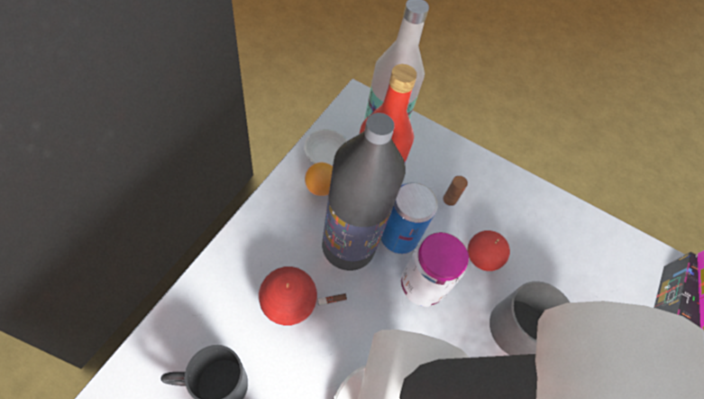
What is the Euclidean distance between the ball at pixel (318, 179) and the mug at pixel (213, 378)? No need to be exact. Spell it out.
Thirteen inches

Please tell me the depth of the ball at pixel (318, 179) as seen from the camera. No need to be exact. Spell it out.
Thirty inches

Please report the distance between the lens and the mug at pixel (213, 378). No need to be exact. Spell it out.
Twenty-five inches

